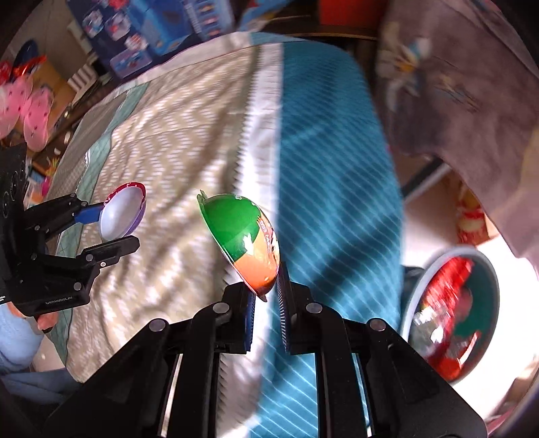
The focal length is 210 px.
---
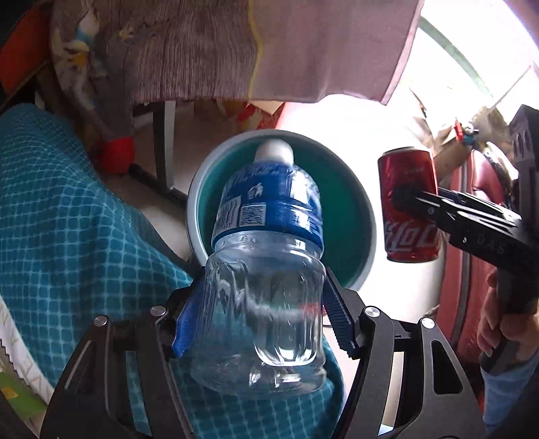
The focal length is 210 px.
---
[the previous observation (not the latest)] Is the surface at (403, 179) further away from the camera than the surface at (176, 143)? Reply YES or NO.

YES

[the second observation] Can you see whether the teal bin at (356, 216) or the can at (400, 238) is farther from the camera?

the teal bin

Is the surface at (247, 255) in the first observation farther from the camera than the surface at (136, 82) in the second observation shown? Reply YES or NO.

NO

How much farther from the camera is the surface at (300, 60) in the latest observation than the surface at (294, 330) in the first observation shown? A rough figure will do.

269 millimetres

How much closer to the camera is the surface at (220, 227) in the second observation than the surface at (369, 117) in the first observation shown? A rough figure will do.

136 millimetres

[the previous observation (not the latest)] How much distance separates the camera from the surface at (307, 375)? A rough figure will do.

140 millimetres

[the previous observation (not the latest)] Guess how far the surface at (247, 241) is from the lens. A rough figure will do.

82 millimetres

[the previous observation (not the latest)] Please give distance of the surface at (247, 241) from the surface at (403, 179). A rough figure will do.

833 millimetres

